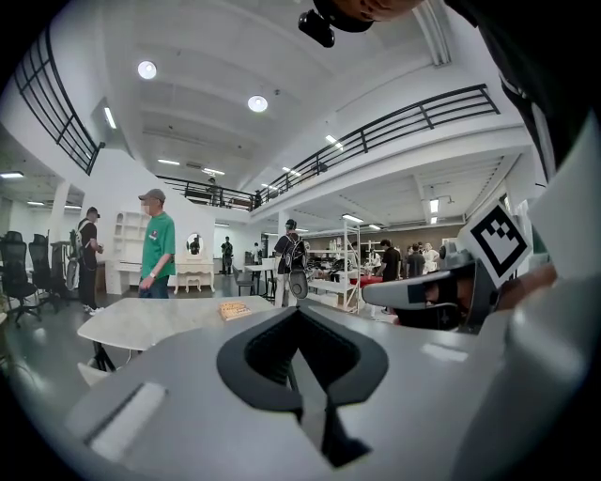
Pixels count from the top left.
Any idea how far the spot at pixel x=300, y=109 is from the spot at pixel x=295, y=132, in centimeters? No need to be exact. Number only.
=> 81
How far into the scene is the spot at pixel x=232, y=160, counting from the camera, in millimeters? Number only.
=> 5234
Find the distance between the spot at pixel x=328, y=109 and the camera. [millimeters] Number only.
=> 3131
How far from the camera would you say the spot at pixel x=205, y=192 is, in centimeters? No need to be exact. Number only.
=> 477
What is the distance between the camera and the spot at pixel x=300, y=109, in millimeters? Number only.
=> 3216
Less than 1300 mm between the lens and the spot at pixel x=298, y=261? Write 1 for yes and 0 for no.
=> 0
